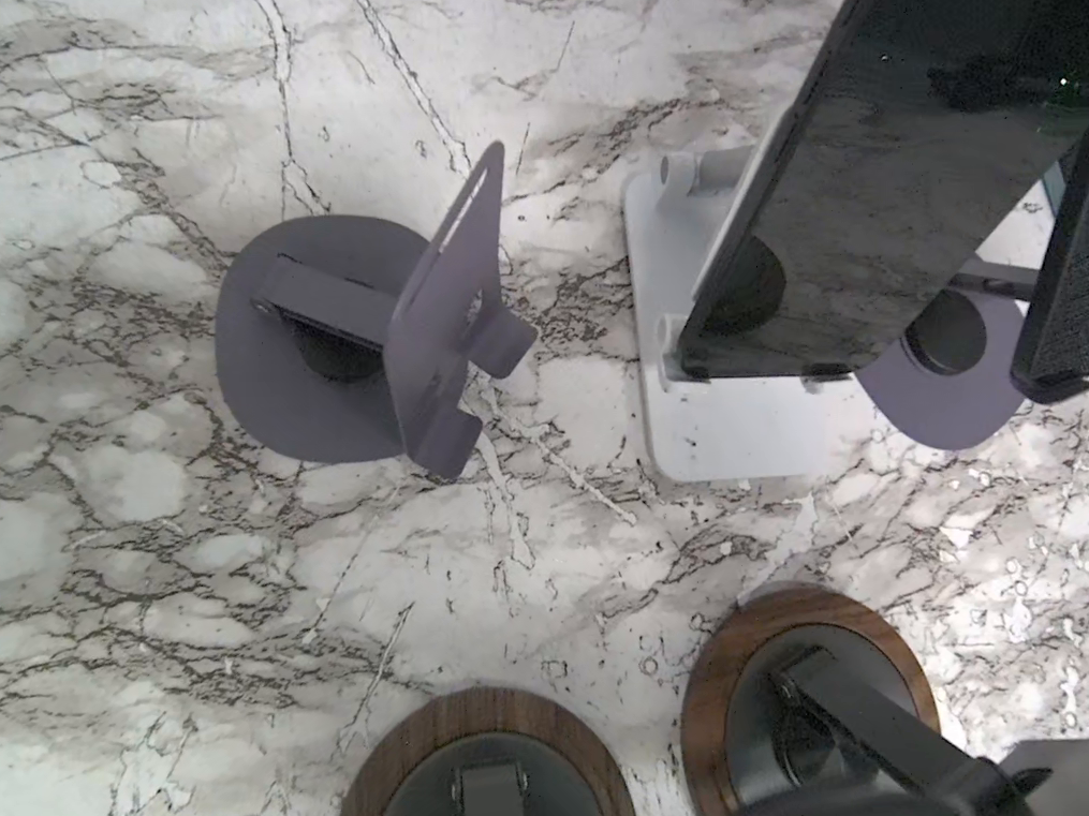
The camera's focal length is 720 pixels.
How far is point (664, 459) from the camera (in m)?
0.253
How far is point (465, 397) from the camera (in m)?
0.251
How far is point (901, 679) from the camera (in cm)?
24.9
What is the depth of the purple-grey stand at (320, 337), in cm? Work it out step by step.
Real span ≈ 9.7 cm
Endpoints: (217, 356), (504, 304)
Span in the image = √((504 - 217)² + (356 - 304)²) = 292 px
Distance from the camera = focal length · real span / span in the image = 720 · 9.7 / 292 = 23.9 cm
